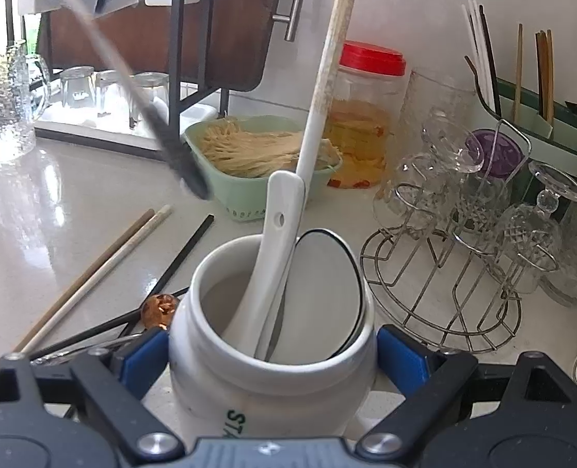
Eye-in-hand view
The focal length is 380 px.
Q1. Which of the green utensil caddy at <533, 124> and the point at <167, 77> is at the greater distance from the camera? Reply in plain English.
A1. The point at <167, 77>, by depth.

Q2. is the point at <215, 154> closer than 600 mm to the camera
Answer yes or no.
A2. Yes.

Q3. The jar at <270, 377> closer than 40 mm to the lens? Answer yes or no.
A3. No.

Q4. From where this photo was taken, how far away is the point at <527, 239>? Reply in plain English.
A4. Roughly 296 mm.

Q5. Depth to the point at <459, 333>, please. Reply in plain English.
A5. That's 287 mm.

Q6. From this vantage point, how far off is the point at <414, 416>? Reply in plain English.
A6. 64 mm or so.

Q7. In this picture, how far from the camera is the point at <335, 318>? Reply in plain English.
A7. It's about 133 mm away.

